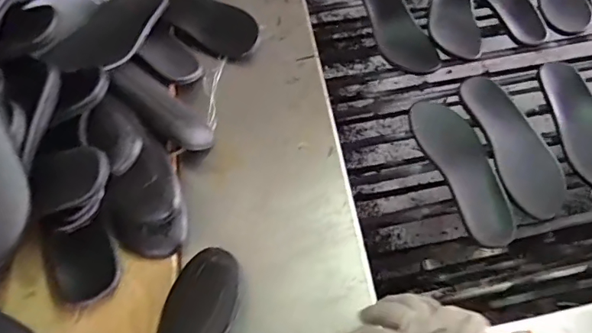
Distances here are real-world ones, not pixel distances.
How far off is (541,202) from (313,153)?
1.102 feet

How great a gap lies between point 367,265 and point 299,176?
0.157 m

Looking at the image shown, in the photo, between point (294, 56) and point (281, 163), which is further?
point (294, 56)

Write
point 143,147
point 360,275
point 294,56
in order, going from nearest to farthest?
point 360,275
point 143,147
point 294,56

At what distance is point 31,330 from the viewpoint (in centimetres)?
60.8

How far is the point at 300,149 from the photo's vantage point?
0.696 meters

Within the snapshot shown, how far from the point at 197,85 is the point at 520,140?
51.7cm

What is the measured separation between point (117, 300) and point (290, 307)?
0.210 metres

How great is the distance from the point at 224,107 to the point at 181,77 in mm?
89

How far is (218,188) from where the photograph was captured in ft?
2.251

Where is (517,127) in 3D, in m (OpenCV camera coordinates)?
(0.344, -0.059, 0.685)

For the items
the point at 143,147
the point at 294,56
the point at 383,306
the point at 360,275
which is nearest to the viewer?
the point at 383,306

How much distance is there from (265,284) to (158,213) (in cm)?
16.5

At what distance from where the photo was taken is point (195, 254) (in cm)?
62.9

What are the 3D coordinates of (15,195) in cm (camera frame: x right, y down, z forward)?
(-30.9, 3.1, 56.4)

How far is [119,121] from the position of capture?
2.214 ft

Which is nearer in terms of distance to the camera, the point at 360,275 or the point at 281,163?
the point at 360,275

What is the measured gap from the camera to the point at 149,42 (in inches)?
30.88

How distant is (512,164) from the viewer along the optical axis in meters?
0.663

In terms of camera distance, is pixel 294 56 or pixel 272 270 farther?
pixel 294 56

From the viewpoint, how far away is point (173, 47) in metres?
0.797

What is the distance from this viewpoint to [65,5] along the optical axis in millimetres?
796

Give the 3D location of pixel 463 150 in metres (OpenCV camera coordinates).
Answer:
(0.253, -0.025, 0.678)
